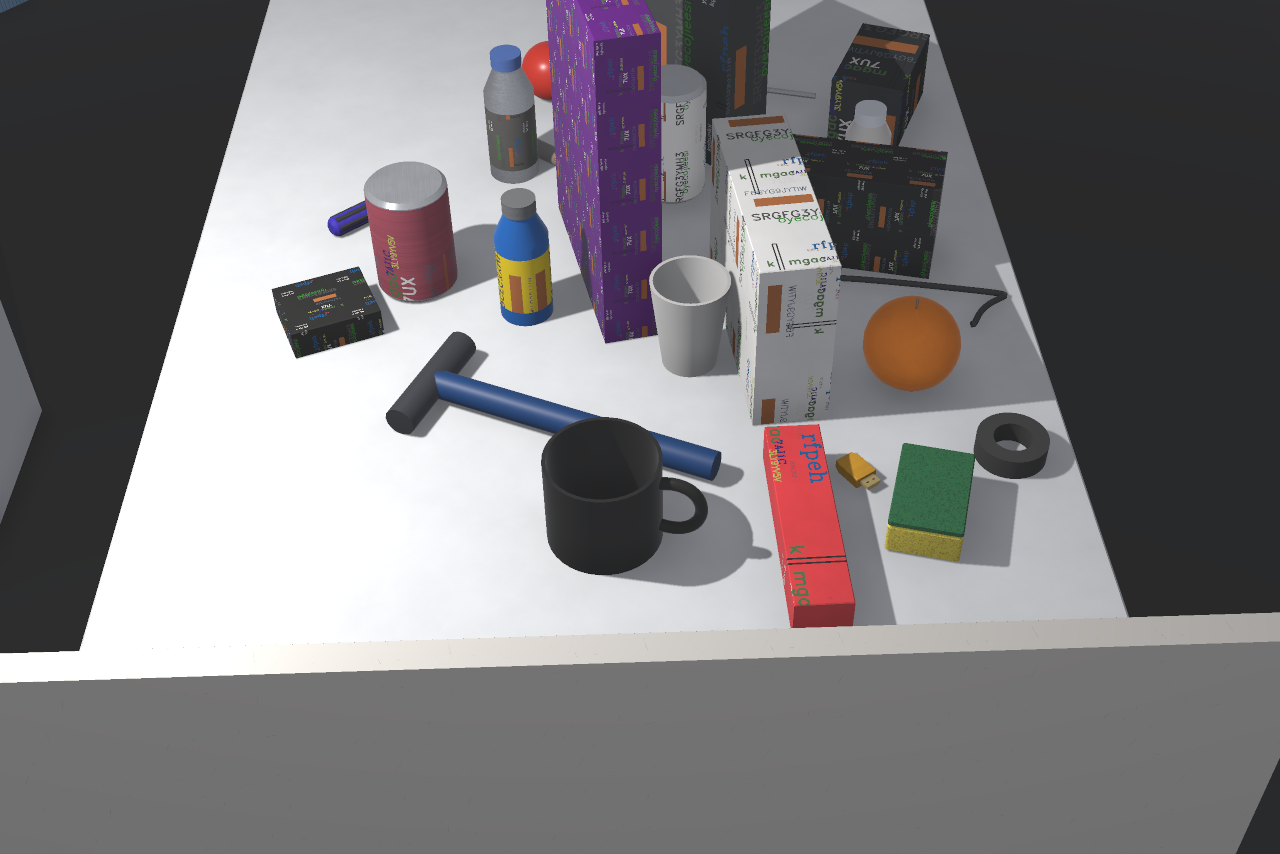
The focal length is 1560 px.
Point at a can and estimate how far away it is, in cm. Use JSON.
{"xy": [682, 133], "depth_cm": 148.9}
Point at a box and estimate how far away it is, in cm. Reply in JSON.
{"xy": [773, 268], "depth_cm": 120.5}
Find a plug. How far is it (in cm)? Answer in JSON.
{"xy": [857, 471], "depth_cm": 125.7}
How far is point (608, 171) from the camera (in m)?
1.269
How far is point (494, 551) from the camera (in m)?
1.214
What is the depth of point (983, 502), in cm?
124.4
